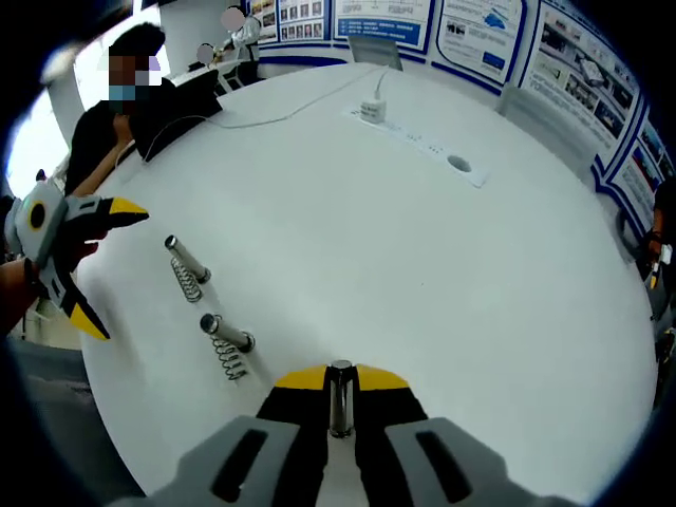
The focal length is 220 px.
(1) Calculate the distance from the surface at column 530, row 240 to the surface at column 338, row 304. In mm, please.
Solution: 262 millimetres
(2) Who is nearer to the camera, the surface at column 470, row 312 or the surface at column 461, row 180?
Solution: the surface at column 470, row 312
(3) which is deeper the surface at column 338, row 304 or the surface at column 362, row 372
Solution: the surface at column 338, row 304
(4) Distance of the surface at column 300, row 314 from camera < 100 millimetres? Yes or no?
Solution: no
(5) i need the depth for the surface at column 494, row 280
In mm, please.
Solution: 185 millimetres
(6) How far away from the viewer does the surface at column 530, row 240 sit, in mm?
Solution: 215 millimetres
